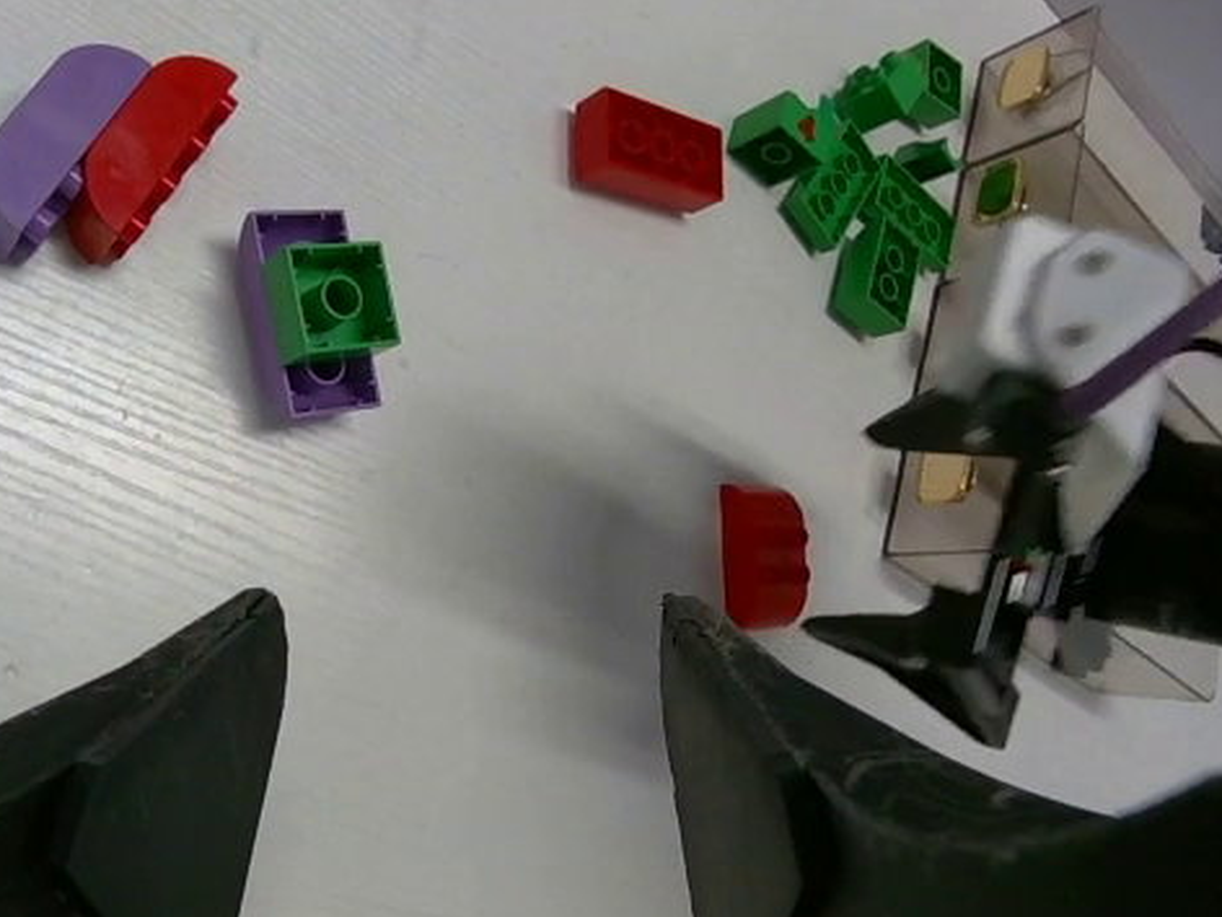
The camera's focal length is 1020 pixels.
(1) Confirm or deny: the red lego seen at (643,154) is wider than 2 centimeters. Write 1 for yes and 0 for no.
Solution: 1
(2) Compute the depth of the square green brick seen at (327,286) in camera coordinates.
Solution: 30.0 centimeters
